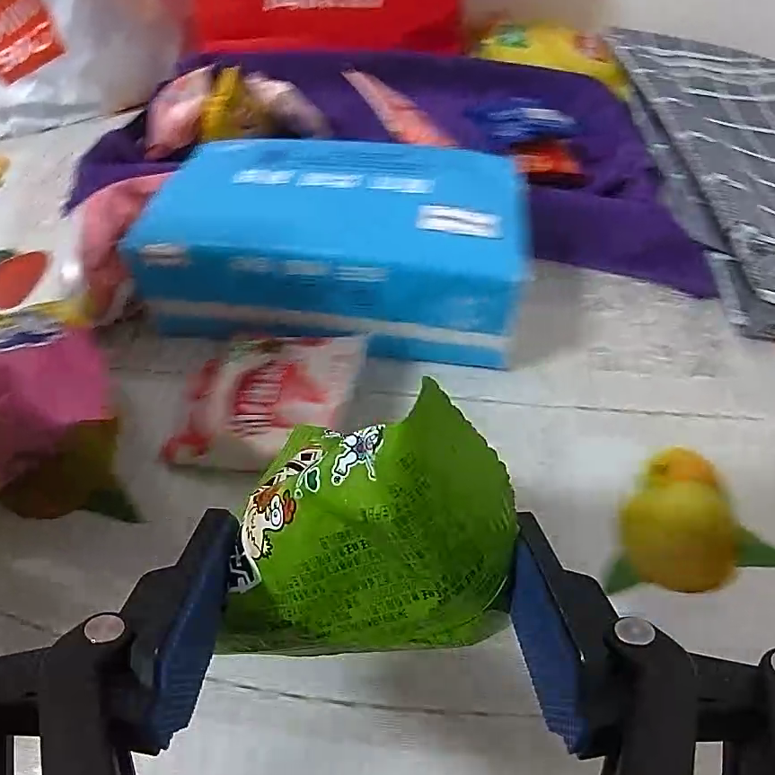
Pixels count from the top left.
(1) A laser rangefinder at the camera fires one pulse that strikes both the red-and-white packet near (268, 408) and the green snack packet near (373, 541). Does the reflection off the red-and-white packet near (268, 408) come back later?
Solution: Yes.
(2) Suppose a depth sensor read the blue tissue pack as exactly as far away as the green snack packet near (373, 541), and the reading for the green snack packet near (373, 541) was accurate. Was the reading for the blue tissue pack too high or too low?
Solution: Too low.
